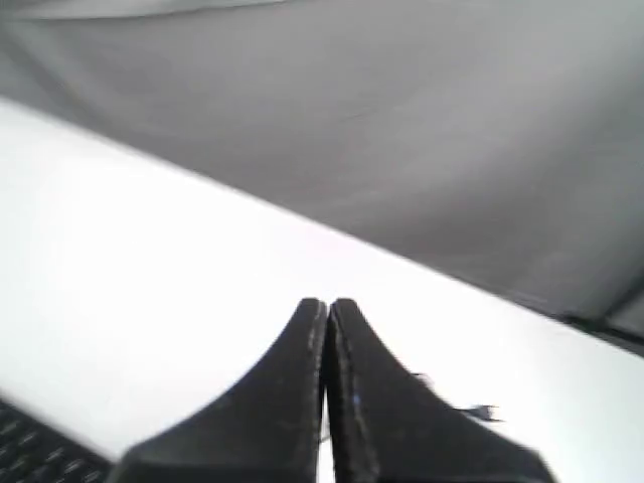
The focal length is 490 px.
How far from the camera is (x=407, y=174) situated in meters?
0.979

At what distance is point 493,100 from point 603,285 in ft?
1.608

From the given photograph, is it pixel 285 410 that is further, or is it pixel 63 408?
pixel 63 408

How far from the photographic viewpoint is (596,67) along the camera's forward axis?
0.729m

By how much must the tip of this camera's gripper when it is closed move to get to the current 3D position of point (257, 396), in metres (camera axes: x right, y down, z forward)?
(-0.011, -0.008, -0.048)

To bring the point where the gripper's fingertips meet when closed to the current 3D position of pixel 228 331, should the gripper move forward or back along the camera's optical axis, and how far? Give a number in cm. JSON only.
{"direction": "forward", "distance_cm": 39.8}

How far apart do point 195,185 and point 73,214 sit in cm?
14.3

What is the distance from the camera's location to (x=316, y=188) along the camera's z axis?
3.530 feet

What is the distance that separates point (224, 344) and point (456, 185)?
1.999 feet

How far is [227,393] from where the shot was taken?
0.074m

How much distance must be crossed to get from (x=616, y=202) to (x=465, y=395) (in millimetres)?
570

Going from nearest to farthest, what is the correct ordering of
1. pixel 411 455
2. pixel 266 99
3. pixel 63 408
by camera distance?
pixel 411 455, pixel 63 408, pixel 266 99

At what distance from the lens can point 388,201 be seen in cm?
104.1

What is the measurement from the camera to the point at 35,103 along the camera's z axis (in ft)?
3.485

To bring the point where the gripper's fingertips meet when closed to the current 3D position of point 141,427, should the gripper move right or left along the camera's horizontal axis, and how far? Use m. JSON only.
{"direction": "left", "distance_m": 0.166}

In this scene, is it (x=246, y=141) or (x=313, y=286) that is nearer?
(x=313, y=286)

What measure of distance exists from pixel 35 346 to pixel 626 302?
42.27 inches

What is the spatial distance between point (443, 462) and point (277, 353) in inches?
1.61

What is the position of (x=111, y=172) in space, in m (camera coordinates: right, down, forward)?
(-0.265, -0.062, 0.630)

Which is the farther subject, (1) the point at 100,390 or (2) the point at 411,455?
(1) the point at 100,390

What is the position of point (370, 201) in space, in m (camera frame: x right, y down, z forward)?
(0.106, -0.042, 1.055)

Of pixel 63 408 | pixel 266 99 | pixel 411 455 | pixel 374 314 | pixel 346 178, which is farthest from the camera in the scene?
pixel 346 178

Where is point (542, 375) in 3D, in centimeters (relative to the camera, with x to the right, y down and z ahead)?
(23.1, 16.1, 52.1)

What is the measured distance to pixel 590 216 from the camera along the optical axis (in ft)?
3.005

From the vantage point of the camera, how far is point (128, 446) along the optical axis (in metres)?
0.448

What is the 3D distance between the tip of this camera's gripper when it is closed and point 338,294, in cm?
43.9

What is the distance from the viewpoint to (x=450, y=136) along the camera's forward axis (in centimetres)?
89.0
